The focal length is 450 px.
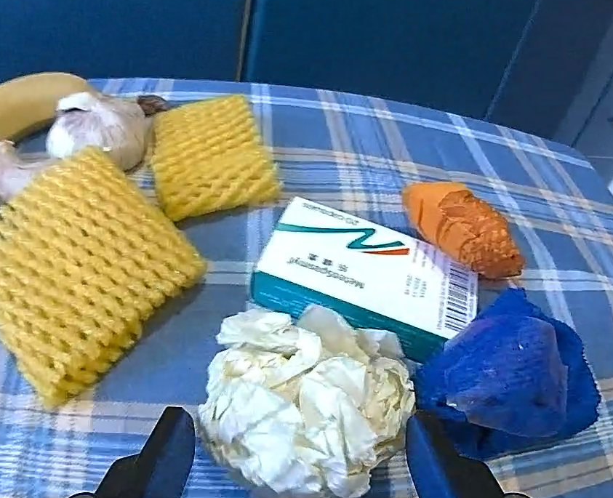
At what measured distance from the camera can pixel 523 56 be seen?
0.680 m

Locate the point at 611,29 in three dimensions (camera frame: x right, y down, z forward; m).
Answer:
(0.632, -0.483, 0.698)

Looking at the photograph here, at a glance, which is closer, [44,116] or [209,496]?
[209,496]

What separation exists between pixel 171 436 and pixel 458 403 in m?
0.083

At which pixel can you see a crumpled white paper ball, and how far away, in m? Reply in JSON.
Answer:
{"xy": [307, 411], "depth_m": 0.103}

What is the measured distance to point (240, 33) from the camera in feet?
1.588

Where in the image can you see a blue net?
(511, 379)

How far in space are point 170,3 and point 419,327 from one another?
1.432 feet

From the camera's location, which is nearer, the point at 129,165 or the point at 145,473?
the point at 145,473

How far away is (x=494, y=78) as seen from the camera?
0.699 metres

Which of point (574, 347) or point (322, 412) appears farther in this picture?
point (574, 347)

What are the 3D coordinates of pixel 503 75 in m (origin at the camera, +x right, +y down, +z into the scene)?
(0.345, -0.316, 0.699)

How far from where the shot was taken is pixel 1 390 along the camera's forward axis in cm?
13.0

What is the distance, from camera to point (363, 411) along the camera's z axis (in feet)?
0.351

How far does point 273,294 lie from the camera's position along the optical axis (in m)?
0.172

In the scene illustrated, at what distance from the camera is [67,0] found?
36.2 centimetres

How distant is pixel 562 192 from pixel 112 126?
0.304 meters

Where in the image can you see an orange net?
[464, 230]

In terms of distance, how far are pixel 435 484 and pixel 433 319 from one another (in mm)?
86

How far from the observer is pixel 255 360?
0.116 metres
